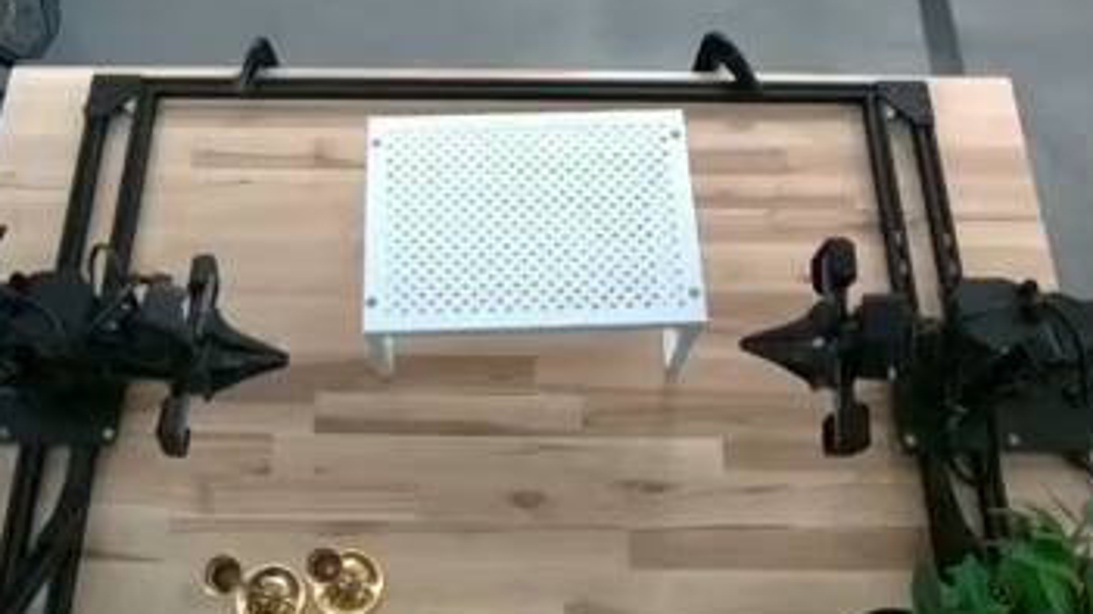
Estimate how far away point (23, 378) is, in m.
0.899
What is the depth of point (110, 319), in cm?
87.1
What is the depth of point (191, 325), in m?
0.888
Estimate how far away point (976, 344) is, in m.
0.789
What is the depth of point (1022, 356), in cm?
82.1
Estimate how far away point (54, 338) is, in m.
0.786
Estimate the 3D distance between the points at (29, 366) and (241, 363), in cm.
20.1
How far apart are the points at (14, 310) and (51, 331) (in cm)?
3.6
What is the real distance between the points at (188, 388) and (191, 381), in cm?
0.9
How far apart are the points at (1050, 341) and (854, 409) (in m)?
0.186
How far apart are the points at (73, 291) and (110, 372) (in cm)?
10.2
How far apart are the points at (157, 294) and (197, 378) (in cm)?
8.4
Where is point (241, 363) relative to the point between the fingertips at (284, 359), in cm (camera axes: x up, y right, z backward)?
-0.1, -3.5, 2.0
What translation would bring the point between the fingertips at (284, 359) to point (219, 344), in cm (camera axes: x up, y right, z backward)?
1.5, -5.7, 0.8
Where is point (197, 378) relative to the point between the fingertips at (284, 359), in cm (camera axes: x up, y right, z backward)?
-1.1, -6.7, 4.2
